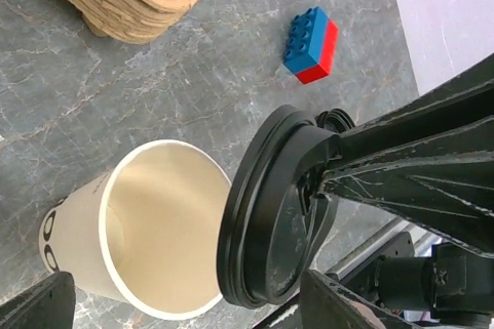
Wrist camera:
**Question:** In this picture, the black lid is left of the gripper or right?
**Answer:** Right.

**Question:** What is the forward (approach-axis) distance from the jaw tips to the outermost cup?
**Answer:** 0.11m.

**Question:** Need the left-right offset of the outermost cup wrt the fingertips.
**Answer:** Left: 0.04m.

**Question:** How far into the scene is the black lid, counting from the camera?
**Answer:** 0.16m.

